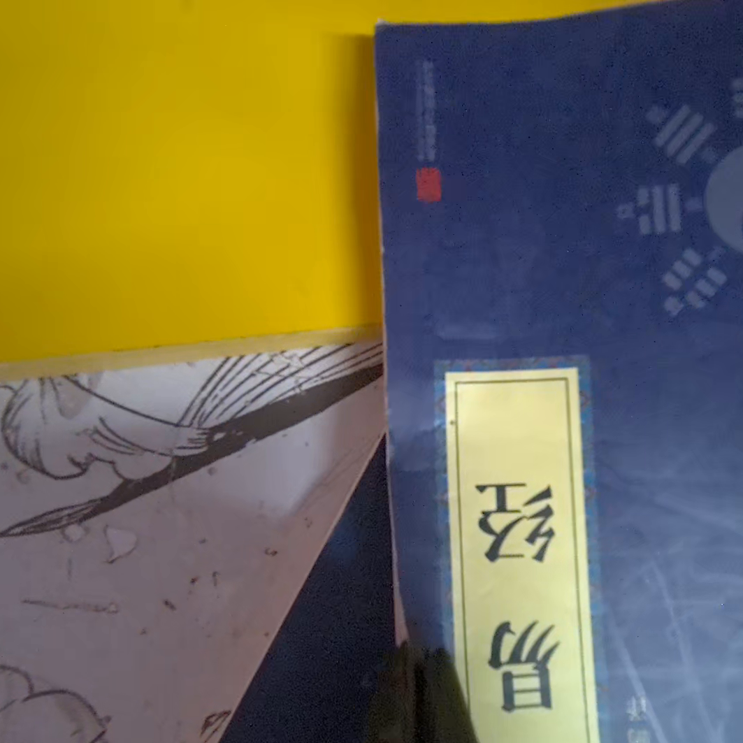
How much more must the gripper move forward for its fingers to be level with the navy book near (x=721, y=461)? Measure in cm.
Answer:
Approximately 2cm.
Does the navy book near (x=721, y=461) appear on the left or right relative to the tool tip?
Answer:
Going by the photo, right.
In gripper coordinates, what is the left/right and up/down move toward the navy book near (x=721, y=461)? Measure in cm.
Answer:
You'd move 6cm to the right and 3cm up.
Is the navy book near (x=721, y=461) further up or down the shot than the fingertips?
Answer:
The navy book near (x=721, y=461) is further up in the shot.
